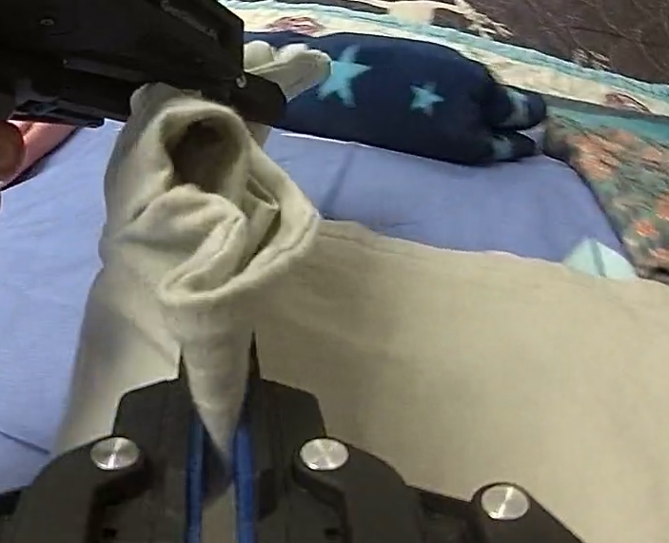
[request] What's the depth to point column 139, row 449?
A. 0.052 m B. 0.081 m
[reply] B.
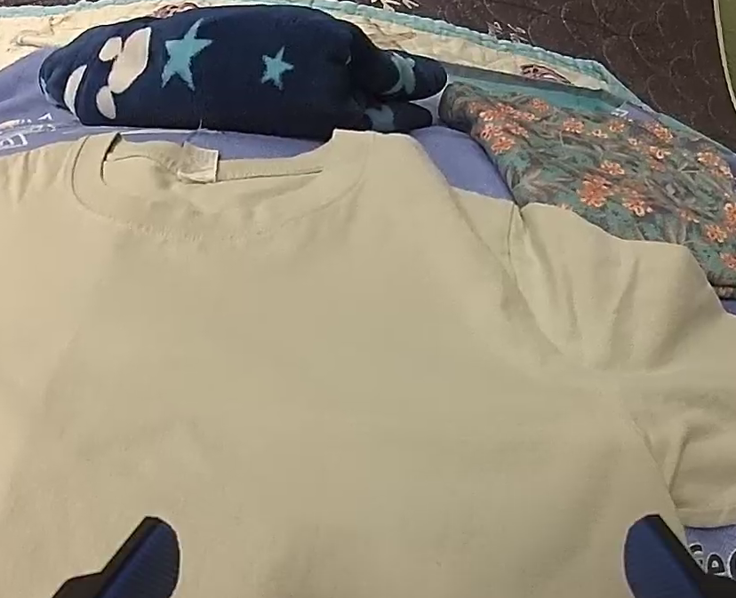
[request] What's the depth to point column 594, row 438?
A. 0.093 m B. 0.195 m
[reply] B.
